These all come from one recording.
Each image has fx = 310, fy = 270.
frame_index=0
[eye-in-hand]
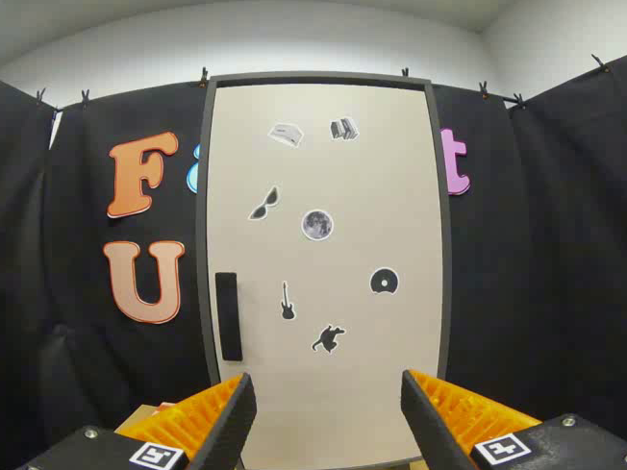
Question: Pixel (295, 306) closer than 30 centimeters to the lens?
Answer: no

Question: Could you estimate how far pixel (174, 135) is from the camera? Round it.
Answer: 95 centimeters

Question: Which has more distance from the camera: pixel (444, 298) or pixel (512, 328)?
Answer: pixel (512, 328)

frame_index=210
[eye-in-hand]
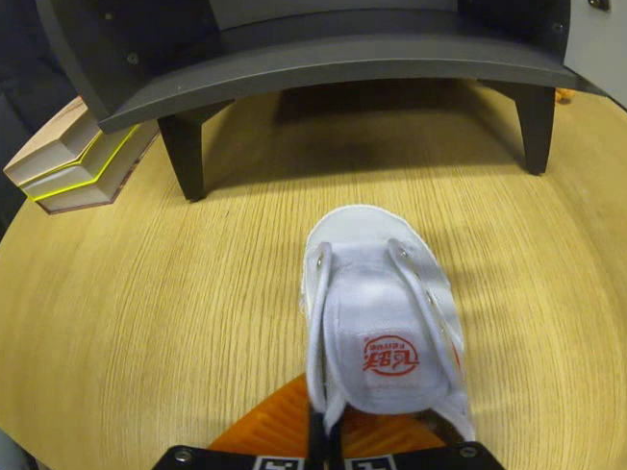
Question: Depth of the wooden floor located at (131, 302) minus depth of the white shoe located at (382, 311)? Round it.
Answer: 8 centimeters

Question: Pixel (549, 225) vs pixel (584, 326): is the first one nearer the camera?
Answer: no

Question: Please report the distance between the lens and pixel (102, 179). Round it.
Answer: 28 centimeters

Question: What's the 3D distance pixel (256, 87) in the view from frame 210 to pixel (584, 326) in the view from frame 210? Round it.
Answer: 26 centimeters

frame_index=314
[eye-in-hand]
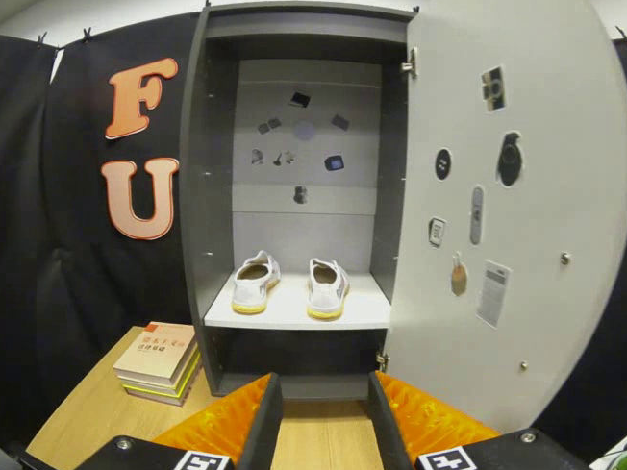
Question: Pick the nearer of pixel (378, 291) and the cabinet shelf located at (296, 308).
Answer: the cabinet shelf located at (296, 308)

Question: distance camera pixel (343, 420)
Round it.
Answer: 56 centimeters

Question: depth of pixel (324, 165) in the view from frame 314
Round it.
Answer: 70 centimeters

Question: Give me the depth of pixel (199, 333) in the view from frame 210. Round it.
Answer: 19 centimeters

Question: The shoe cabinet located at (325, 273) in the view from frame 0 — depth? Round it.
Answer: 42 centimeters

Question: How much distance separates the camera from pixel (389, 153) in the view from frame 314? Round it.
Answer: 58 centimeters

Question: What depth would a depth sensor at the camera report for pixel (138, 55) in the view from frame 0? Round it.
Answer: 103 centimeters

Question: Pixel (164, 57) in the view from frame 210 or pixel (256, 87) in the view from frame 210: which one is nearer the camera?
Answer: pixel (256, 87) in the view from frame 210

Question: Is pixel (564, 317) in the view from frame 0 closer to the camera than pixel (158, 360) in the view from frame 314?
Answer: no

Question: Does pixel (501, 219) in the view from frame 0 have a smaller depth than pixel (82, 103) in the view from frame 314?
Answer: no

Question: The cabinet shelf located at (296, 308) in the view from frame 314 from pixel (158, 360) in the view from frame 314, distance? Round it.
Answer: 37 centimeters

